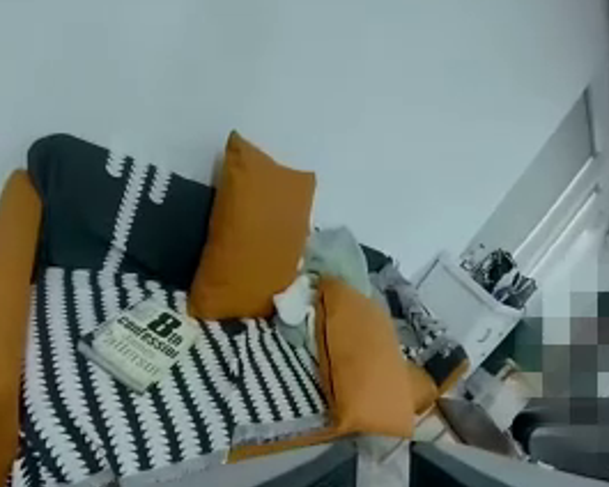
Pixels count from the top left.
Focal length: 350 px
Give me the range from the camera to the book at pixel (145, 343). Report lengths in inches.
29.5

At what distance from the camera does the point at (315, 354) appear? Report lengths in inches.
42.0

Measure the book at pixel (145, 343) to the point at (97, 308), straight line. Report lengths in inches.
6.9

At what distance from the camera does the point at (311, 49) appear? Report lengths in inches.
39.1

Which is further off, the point at (334, 458) or the point at (97, 308)?
point at (97, 308)

how far away is the point at (304, 279) from the camera in this shot
Report lengths in inches.
48.1

Camera distance of the point at (281, 157)? Report lengths in inches.
45.8

